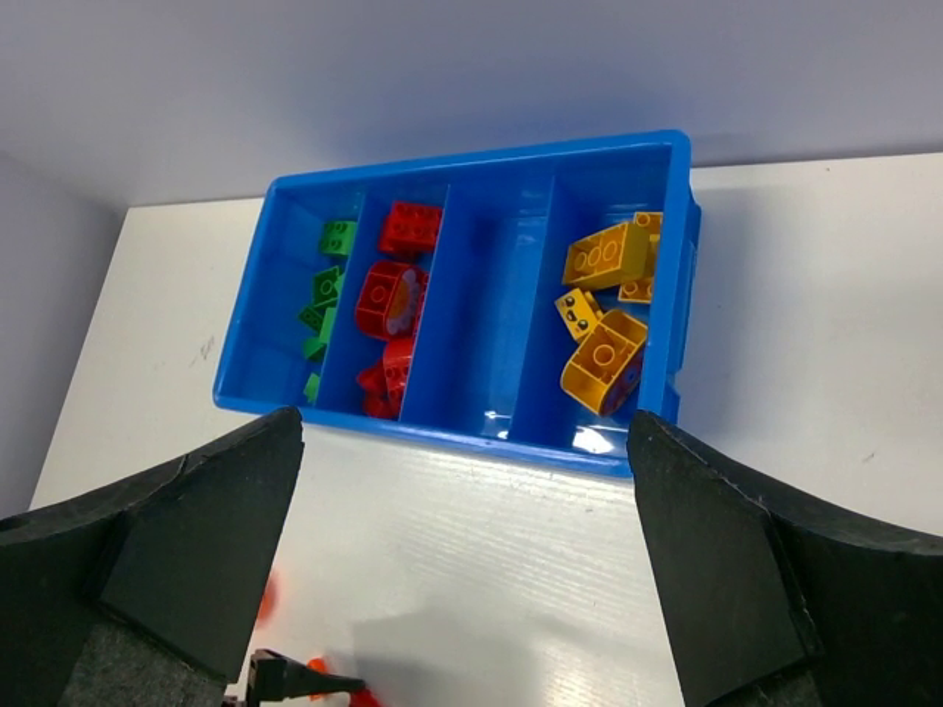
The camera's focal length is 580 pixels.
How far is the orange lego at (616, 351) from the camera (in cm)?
36.8
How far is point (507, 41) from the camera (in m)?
0.332
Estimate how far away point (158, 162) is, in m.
0.610
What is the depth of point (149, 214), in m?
0.739
